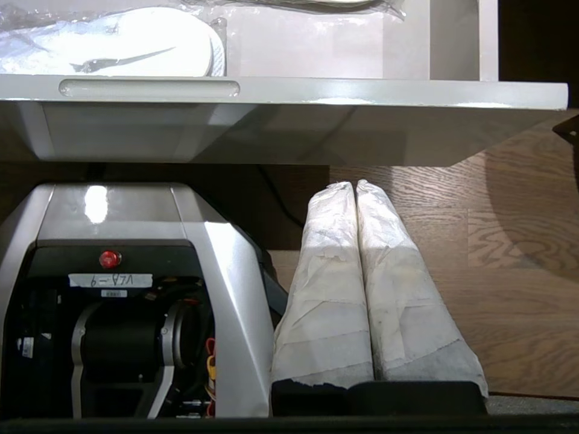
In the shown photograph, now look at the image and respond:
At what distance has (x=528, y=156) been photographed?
803mm

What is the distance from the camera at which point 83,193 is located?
2.060ft

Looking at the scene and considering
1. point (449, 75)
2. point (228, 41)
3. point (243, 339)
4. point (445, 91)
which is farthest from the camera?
point (243, 339)

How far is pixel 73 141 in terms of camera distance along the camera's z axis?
1.269ft

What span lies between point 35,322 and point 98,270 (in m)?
0.14

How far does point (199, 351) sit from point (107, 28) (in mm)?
491

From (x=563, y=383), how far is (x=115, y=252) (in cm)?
91.1

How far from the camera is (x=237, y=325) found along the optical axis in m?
0.59

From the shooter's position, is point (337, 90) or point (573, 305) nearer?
point (337, 90)

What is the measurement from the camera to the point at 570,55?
80.5cm

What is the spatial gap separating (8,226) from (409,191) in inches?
28.48

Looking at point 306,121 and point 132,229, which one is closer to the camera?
point 306,121

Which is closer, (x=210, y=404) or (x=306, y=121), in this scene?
(x=306, y=121)

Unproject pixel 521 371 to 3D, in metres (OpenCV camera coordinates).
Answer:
(0.492, 0.328, 0.782)

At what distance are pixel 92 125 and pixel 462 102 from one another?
0.931 feet

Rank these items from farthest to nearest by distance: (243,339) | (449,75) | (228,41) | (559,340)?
(559,340) > (243,339) > (228,41) > (449,75)

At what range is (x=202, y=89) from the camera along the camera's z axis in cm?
26.3

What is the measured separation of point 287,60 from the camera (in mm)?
464

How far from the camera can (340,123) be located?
0.30m

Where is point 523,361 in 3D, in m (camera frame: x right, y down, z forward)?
(0.496, 0.307, 0.783)

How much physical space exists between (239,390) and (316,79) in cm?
48.7

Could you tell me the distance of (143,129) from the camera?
1.094 ft

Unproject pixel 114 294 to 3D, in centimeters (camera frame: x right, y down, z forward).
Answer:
(-26.8, 11.9, 62.0)
